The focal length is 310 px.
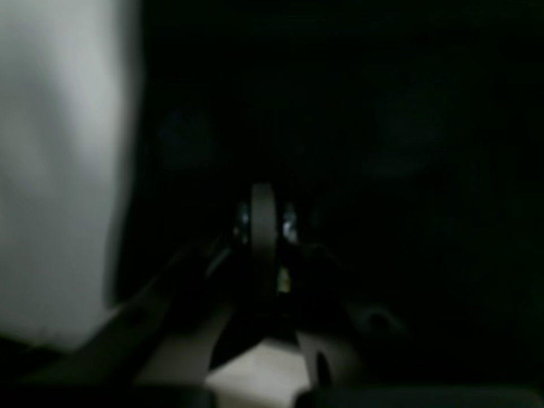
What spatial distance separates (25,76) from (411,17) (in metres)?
0.16

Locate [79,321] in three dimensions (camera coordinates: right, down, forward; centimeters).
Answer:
(-10.1, 6.1, 15.5)

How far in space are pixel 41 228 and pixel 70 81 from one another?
74mm

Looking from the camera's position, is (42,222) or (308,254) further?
(42,222)

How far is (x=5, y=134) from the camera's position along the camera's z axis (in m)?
0.14

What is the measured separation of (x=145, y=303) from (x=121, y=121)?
0.307 feet

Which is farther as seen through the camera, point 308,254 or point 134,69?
point 134,69

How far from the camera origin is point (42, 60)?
133mm

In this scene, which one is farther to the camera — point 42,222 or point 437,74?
point 42,222

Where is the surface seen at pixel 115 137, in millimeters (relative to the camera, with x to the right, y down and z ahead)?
(-68, -29, 131)

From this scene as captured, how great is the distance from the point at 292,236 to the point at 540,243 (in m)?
0.08

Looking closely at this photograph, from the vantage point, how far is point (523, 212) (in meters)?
0.10

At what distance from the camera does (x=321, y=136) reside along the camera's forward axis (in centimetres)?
11.4

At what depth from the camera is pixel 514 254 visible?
4.20 inches

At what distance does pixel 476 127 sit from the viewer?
102 mm

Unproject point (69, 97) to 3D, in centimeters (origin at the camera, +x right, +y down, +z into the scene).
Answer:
(-9.0, -4.7, 13.2)

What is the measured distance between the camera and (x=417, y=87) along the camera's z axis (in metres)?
0.10

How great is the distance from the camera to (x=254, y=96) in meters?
0.12

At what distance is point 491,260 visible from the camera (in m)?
0.11
